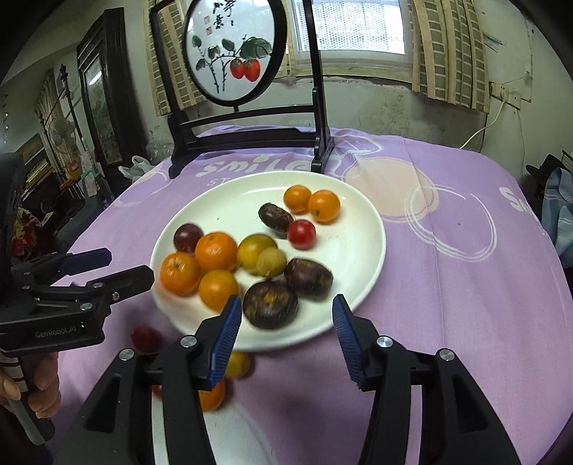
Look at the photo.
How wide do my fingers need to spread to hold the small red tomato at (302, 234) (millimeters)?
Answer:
31 mm
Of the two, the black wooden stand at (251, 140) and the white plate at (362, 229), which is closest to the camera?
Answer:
The white plate is closest.
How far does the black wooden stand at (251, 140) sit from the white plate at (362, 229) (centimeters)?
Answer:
Around 31.8 cm.
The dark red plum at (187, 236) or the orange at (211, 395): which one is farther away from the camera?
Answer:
The dark red plum sits farther back.
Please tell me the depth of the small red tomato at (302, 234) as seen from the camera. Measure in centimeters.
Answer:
Around 22.0 cm.
